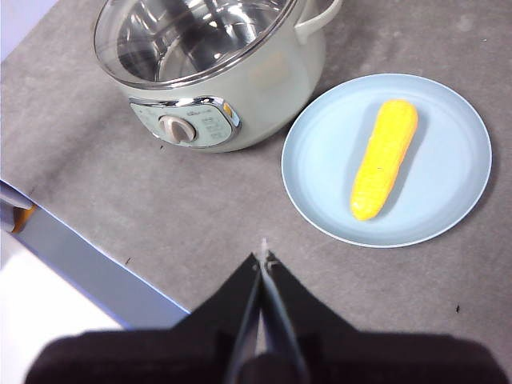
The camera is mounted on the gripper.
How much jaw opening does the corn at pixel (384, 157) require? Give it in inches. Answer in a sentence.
For the corn at pixel (384, 157), the width is 1.4 in.
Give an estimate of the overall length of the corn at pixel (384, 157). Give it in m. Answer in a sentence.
A ruler laid along the corn at pixel (384, 157) would read about 0.130 m.
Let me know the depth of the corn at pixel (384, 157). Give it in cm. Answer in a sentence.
The camera sees the corn at pixel (384, 157) at a depth of 34.5 cm.
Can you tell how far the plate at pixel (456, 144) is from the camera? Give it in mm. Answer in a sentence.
The camera sees the plate at pixel (456, 144) at a depth of 364 mm.
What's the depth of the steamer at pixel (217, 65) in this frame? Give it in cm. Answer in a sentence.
Relative to the camera, the steamer at pixel (217, 65) sits at a depth of 32.3 cm.
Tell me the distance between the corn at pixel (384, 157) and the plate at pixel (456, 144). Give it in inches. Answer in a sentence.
Going straight from the corn at pixel (384, 157) to the plate at pixel (456, 144) covers 3.2 in.
